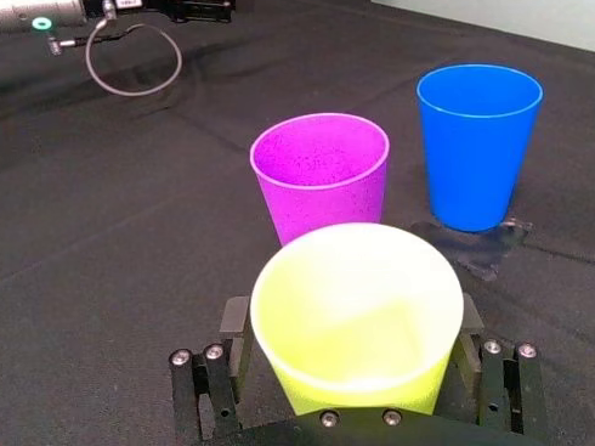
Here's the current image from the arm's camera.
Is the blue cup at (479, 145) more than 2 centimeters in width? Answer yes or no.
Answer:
yes
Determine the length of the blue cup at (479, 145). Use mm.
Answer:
My estimate is 97 millimeters.
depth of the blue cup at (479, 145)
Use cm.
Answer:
23.8 centimeters or so.
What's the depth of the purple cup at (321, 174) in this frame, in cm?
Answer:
Its depth is about 26.1 centimeters.
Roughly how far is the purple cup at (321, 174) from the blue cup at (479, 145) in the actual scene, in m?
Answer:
My estimate is 0.083 meters.
